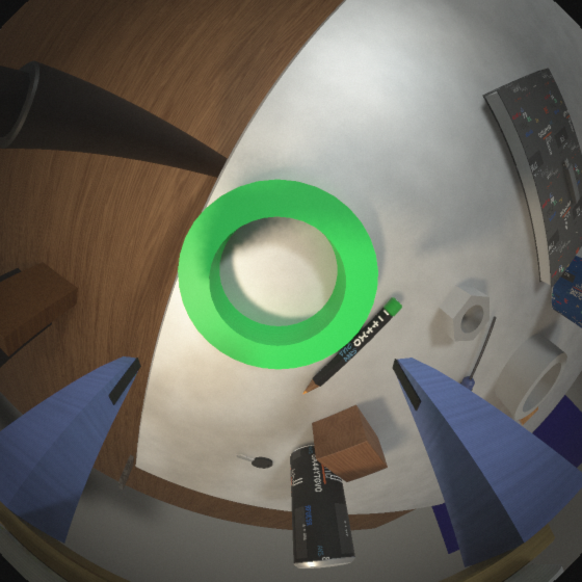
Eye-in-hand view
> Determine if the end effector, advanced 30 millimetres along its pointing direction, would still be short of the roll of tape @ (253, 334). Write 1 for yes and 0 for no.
1
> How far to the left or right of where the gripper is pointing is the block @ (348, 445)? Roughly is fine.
Right: 6 centimetres
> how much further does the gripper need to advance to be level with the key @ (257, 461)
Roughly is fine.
Approximately 8 centimetres
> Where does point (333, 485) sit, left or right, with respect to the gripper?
Right
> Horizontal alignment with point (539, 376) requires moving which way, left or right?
Right
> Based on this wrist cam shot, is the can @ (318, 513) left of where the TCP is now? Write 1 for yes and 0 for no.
0
